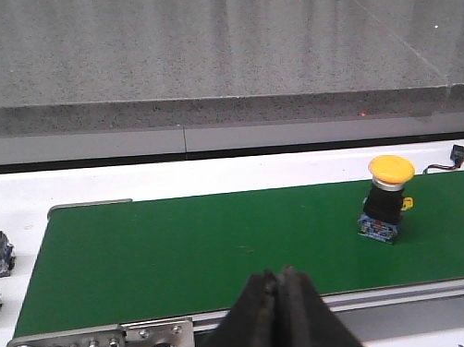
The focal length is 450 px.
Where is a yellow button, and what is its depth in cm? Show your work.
Pixel: (391, 169)
Edges: (369, 167), (414, 171)
Apparent size = sqrt((414 - 369)**2 + (171 - 167)**2) = 45 px
Physical size ~ 3.7 cm
Depth = focal length * physical size / apparent size = 450 * 3.7 / 45 = 37.0 cm
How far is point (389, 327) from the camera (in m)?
0.429
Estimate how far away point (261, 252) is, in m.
0.403
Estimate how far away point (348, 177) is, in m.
0.617
